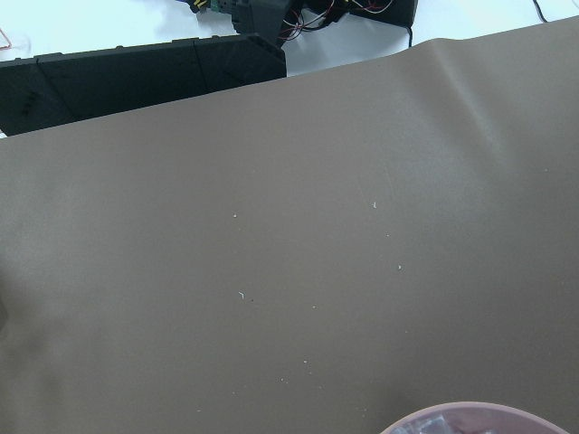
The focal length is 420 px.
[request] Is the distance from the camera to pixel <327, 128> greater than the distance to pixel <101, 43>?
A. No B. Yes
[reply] A
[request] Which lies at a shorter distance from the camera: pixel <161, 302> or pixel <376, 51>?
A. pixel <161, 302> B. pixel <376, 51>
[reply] A
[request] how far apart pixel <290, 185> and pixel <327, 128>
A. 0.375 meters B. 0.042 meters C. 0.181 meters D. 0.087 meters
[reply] D
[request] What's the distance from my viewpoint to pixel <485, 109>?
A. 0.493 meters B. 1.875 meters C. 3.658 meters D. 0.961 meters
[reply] A
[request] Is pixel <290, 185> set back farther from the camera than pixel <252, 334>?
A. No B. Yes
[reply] B
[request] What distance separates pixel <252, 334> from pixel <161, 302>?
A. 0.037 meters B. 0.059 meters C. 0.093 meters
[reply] C
